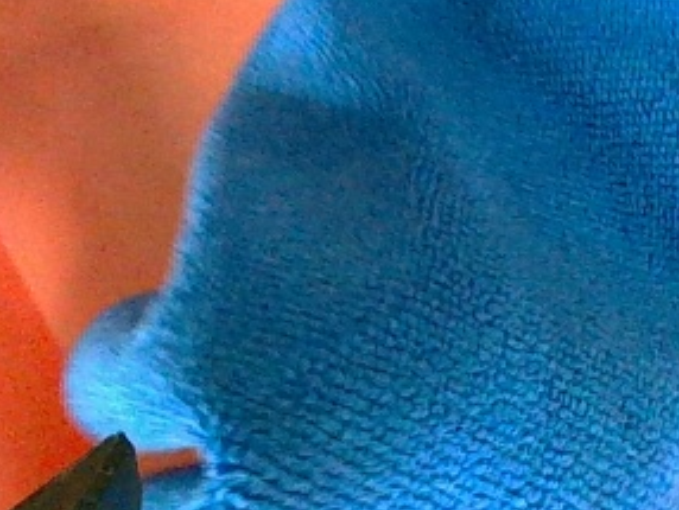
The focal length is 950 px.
[request] Estimate the distance from the camera to the bright blue towel near (487, 292).
A) 30 centimeters
B) 16 centimeters
[reply] B
[request] Between the bright blue towel near (487, 292) and point (428, 496), what's the distance?
A) 4 centimeters
B) 2 centimeters
[reply] A
[request] is point (428, 496) nearer to camera compared to point (632, 221)
A) Yes
B) No
[reply] A
[request] How far is point (651, 475) located from point (449, 252)?
A) 16 centimeters
B) 9 centimeters
C) 5 centimeters
[reply] C
[request] Can you tell how far point (651, 475) is from the camera?
A) 33 centimeters
B) 15 centimeters
[reply] B
[request] What is the Euclidean distance between point (632, 221) and point (447, 266)?
A) 2 centimeters
B) 3 centimeters
C) 4 centimeters
[reply] C
[request] Could you estimate how far point (447, 266) is from the camera?
A) 9 centimeters
B) 5 centimeters
C) 16 centimeters
[reply] C
